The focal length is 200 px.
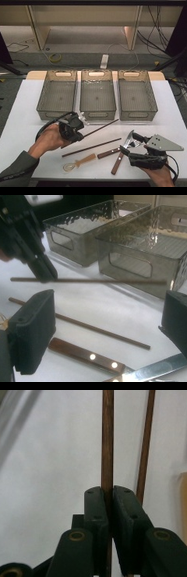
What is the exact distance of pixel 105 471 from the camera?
0.095 metres

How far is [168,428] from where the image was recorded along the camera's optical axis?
168 mm

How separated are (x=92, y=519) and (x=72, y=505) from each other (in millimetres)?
87

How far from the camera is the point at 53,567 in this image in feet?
0.178

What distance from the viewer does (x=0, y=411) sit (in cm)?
16.8

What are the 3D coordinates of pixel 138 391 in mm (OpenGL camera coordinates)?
(38, 77, -172)

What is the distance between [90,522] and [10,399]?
14.4 cm

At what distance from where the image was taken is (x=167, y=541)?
0.066m

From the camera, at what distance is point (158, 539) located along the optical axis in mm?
67

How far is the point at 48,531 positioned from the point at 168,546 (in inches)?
4.47

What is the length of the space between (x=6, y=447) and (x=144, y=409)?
0.387 ft

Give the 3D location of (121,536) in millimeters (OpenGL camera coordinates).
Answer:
(11, -21, -80)

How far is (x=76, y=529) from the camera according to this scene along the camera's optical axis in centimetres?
7.3

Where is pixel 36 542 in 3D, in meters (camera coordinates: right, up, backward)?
(-0.044, -0.047, -0.157)

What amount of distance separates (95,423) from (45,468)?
55mm

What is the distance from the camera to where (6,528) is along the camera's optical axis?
0.519ft

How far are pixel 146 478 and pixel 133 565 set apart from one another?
0.326ft

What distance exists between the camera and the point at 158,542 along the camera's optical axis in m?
0.065
